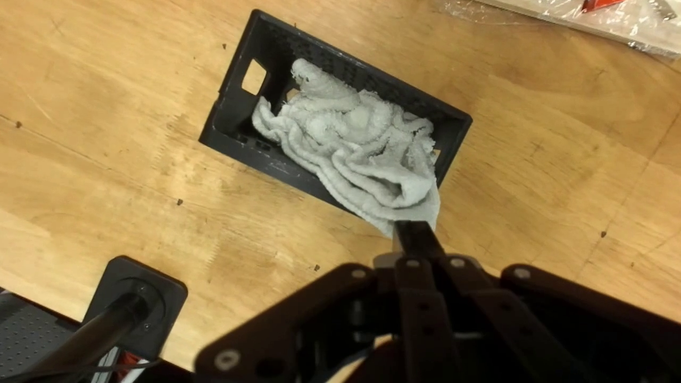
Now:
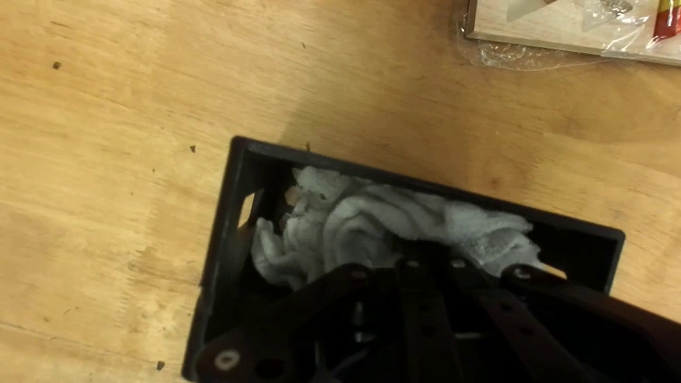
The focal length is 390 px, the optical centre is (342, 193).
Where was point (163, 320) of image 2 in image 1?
[186, 169]
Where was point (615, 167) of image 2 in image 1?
[541, 110]
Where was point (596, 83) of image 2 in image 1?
[536, 41]
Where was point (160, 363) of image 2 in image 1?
[180, 200]
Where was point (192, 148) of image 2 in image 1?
[224, 45]
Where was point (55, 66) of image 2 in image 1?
out of view
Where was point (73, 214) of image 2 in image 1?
[134, 81]
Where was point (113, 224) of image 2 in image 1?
[161, 93]
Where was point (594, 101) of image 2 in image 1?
[532, 56]
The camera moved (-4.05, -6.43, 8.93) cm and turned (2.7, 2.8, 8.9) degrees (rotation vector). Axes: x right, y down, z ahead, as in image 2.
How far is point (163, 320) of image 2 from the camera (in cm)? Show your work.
In image 1: (186, 169)
Lens distortion: small
Without the rotation = (186, 169) rotated by (-2.7, -2.8, -8.9) degrees = (163, 213)
Shift in y = 213 − 320 = -107 px
Pixels from centre = 213 − 193 = 20 px
Depth = (focal length × move down − pixels from centre × move ahead) ÷ shift = (390 × (-6.43) − 20 × 8.93) ÷ (-107) = (-2507.7 − 178.6) ÷ (-107) = -2686.3 ÷ (-107) = 25.1 cm
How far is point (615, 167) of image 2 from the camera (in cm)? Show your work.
In image 1: (541, 110)
Lens distortion: small
Without the rotation = (541, 110) rotated by (-2.7, -2.8, -8.9) degrees = (503, 103)
Shift in x = 503 − 615 = -112 px
Pixels from centre = 503 − 342 = 161 px
Depth = (focal length × move right − pixels from centre × move ahead) ÷ shift = (390 × (-4.05) − 161 × 8.93) ÷ (-112) = (-1579.5 − 1437.73) ÷ (-112) = -3017.23 ÷ (-112) = 26.9 cm
